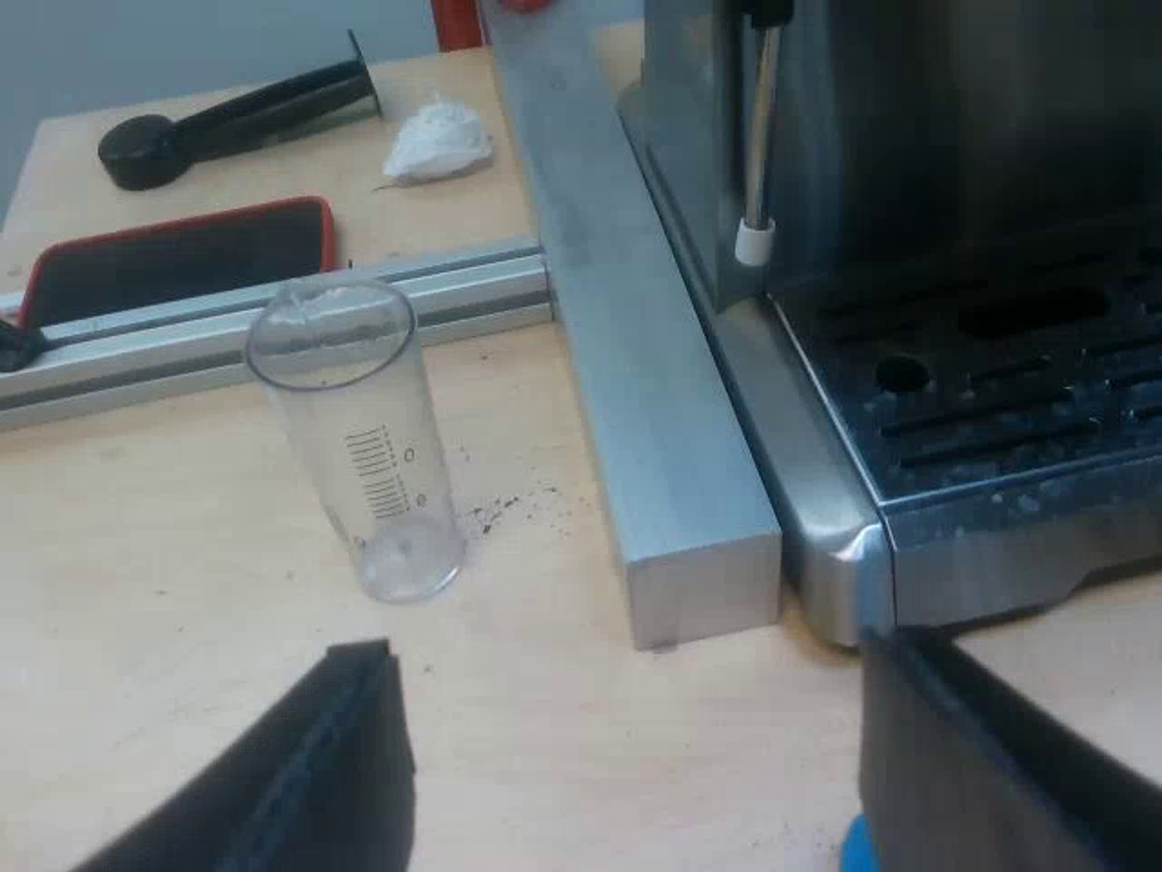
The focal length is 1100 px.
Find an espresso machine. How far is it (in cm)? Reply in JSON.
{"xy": [945, 273], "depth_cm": 41.6}
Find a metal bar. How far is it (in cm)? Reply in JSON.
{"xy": [636, 364], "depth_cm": 40.2}
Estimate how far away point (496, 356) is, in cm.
49.5
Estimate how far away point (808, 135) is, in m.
0.380
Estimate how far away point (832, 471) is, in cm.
35.6
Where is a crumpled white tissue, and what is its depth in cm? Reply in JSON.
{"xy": [436, 140], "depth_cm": 59.0}
